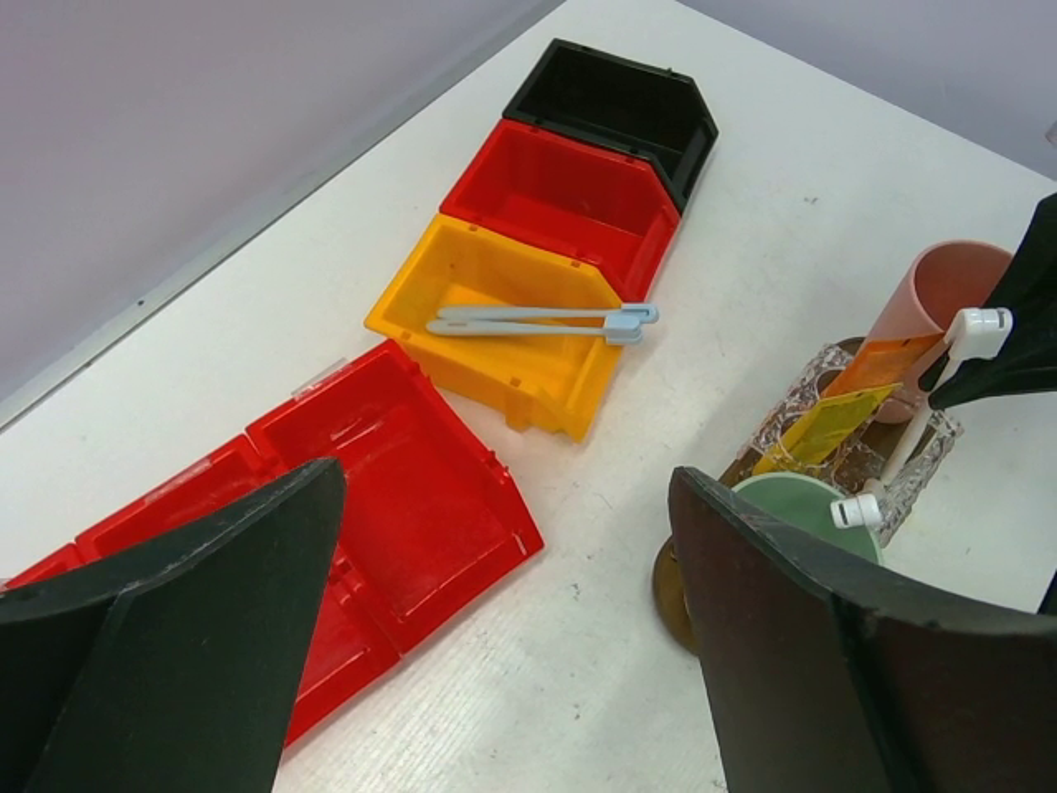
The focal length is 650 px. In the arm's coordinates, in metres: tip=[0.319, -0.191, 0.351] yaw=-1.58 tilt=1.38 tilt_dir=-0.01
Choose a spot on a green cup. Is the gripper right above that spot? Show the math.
Green cup: pixel (798, 499)
Where the gripper would land: (518, 661)
Offset right in the image ~ 0.154 m
Offset up in the image ~ 0.068 m
Image right, in the arm's axes = (cos(yaw), sin(yaw)) = (cos(-1.58), sin(-1.58)) = (-0.009, -1.000)
Image up, in the arm's axes = (-sin(yaw), cos(yaw)) = (1.000, -0.009)
Move = offset right * image right + offset up * image up = 0.154 * (-0.009, -1.000) + 0.068 * (1.000, -0.009) = (0.067, -0.155) m
New position = tip + move = (0.319, -0.191) + (0.067, -0.155) = (0.386, -0.346) m
Length of the move = sqrt(0.067**2 + (-0.155)**2) = 0.169 m
Lined up (within 0.02 m)? 0.169 >= 0.02, so no
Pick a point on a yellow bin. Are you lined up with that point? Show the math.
Yellow bin: pixel (474, 263)
Where the gripper would land: (518, 661)
Offset right in the image ~ -0.042 m
Offset up in the image ~ 0.309 m
Image right, in the arm's axes = (cos(yaw), sin(yaw)) = (cos(-1.58), sin(-1.58)) = (-0.009, -1.000)
Image up, in the arm's axes = (-sin(yaw), cos(yaw)) = (1.000, -0.009)
Move = offset right * image right + offset up * image up = -0.042 * (-0.009, -1.000) + 0.309 * (1.000, -0.009) = (0.309, 0.039) m
New position = tip + move = (0.319, -0.191) + (0.309, 0.039) = (0.628, -0.152) m
Length of the move = sqrt(0.309**2 + 0.039**2) = 0.311 m
Lined up (within 0.02 m)? 0.311 >= 0.02, so no
